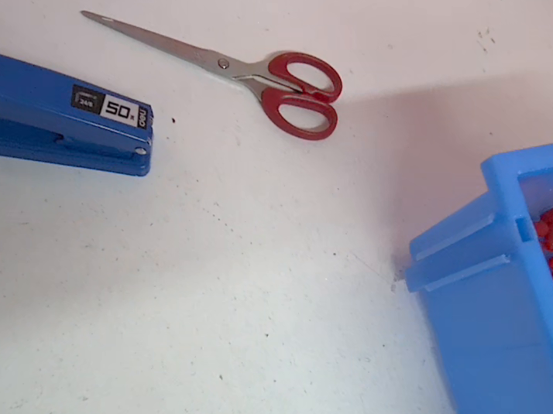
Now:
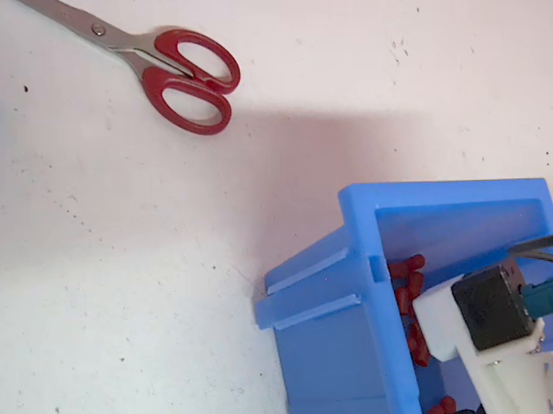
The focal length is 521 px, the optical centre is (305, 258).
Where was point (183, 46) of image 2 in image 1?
[291, 67]
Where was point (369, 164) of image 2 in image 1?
[470, 147]
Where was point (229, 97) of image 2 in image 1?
[334, 105]
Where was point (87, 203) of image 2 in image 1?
[227, 208]
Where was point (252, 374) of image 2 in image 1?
[377, 345]
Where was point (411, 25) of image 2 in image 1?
[496, 13]
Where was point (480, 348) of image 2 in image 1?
moved
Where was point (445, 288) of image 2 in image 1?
moved
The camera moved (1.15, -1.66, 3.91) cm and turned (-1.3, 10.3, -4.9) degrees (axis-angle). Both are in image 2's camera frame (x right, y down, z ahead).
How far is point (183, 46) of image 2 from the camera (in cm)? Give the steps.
In image 1: (291, 67)
Lens distortion: small, but non-square pixels can throw off triangulation
Depth by eye: about 33.8 cm
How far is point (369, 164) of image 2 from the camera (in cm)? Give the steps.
In image 1: (470, 147)
Lens distortion: small, but non-square pixels can throw off triangulation
Depth by eye: about 40.0 cm
